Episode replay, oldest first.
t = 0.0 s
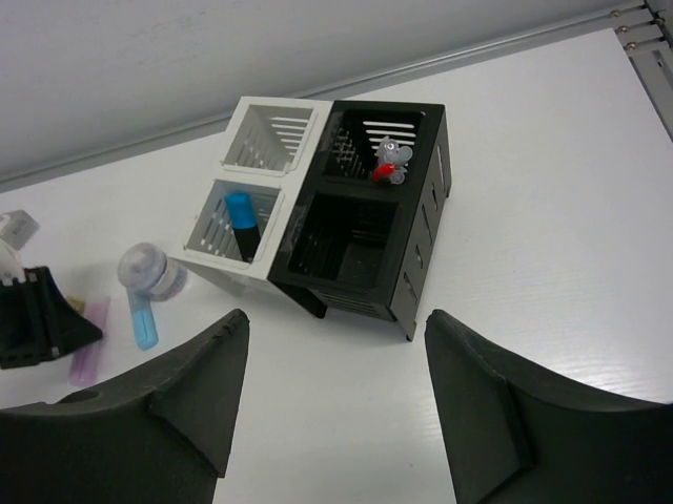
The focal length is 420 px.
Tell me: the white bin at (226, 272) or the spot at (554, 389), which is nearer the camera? spot at (554, 389)
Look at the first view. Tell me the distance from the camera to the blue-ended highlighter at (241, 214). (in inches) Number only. 16.0
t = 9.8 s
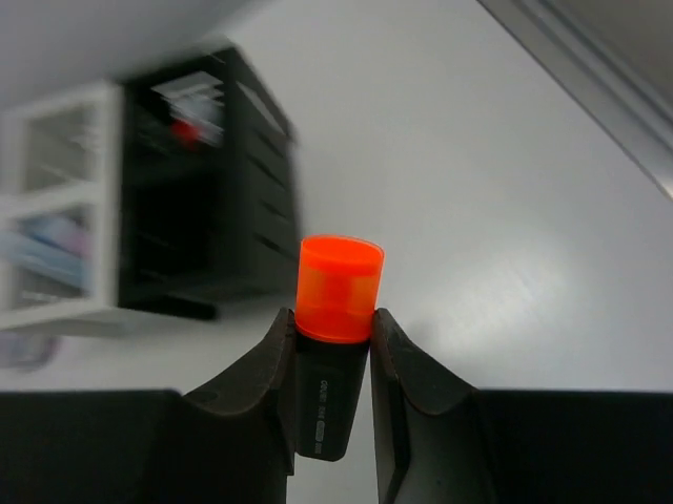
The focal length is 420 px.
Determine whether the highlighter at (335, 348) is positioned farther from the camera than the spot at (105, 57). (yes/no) no
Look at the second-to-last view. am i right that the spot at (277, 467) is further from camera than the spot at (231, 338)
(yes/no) yes
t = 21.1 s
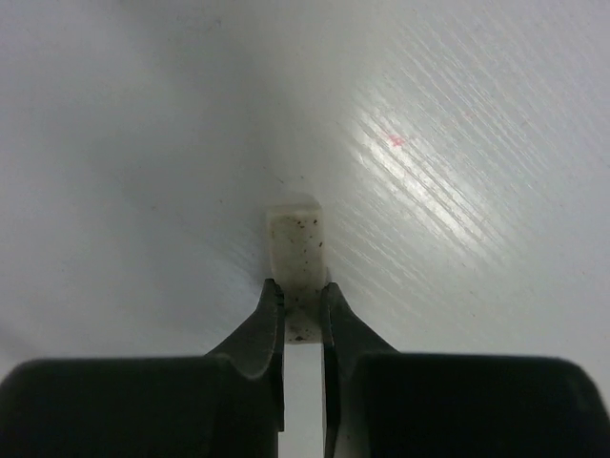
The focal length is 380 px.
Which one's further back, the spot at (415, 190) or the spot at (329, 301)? spot at (415, 190)
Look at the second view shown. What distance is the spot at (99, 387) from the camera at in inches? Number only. 16.3
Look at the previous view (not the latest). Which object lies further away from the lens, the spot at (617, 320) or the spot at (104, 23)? spot at (104, 23)
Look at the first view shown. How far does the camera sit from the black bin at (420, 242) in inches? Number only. 14.5
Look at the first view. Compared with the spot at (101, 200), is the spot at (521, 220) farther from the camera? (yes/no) no
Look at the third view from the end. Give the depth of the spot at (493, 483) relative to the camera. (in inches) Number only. 3.3
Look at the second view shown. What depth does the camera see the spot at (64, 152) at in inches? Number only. 14.7
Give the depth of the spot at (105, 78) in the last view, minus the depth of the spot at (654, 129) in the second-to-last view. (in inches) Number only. -8.9
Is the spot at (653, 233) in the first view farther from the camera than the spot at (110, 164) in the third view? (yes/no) yes
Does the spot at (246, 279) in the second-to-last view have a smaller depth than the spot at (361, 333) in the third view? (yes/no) no
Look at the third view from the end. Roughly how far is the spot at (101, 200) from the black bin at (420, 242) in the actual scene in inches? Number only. 20.0
